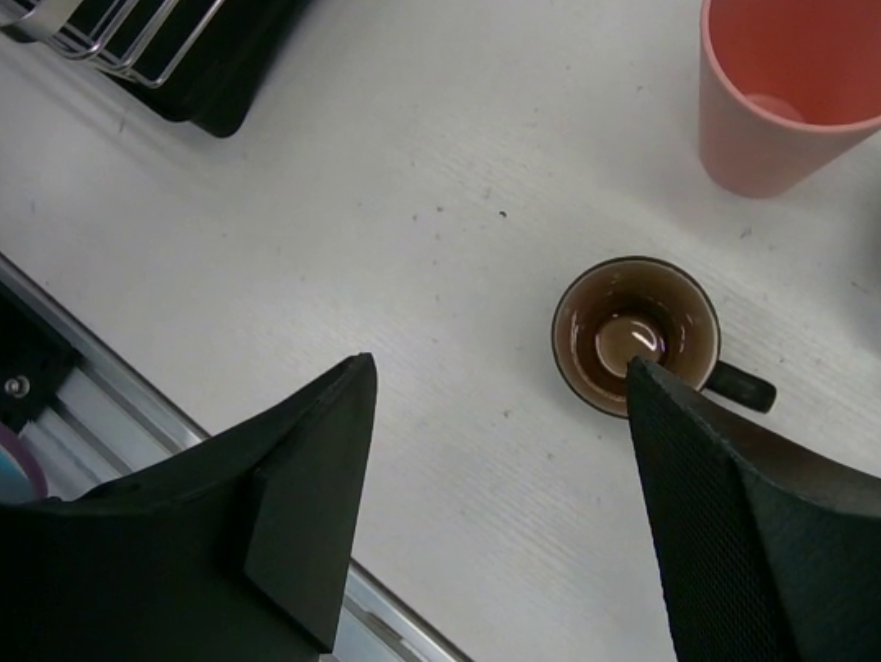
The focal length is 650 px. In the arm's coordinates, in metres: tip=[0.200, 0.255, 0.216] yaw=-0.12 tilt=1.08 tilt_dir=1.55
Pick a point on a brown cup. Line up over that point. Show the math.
Brown cup: pixel (629, 308)
Spot straight below the gripper: (557, 378)
Offset right in the picture ≈ 0.031 m
Offset up in the picture ≈ 0.037 m
Picture right, in the arm's axes = (cos(yaw), sin(yaw)) = (cos(-0.12), sin(-0.12)) = (0.993, -0.120)
Picture up, in the arm's axes = (-sin(yaw), cos(yaw)) = (0.120, 0.993)
Move = offset right × picture right + offset up × picture up = 0.031 × (0.993, -0.120) + 0.037 × (0.120, 0.993) = (0.035, 0.033) m
New position = tip + move = (0.200, 0.255) + (0.035, 0.033) = (0.235, 0.288) m
Distance to move = √(0.035² + 0.033²) = 0.048 m
Already lined up (within 0.02 m)? 0.048 ≥ 0.02, so no
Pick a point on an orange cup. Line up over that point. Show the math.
Orange cup: pixel (834, 10)
Spot straight below the gripper: (557, 378)
Offset right in the picture ≈ 0.118 m
Offset up in the picture ≈ 0.147 m
Picture right, in the arm's axes = (cos(yaw), sin(yaw)) = (cos(-0.12), sin(-0.12)) = (0.993, -0.120)
Picture up, in the arm's axes = (-sin(yaw), cos(yaw)) = (0.120, 0.993)
Move = offset right × picture right + offset up × picture up = 0.118 × (0.993, -0.120) + 0.147 × (0.120, 0.993) = (0.135, 0.132) m
New position = tip + move = (0.200, 0.255) + (0.135, 0.132) = (0.335, 0.387) m
Distance to move = √(0.135² + 0.132²) = 0.189 m
Already lined up (within 0.02 m)? 0.189 ≥ 0.02, so no
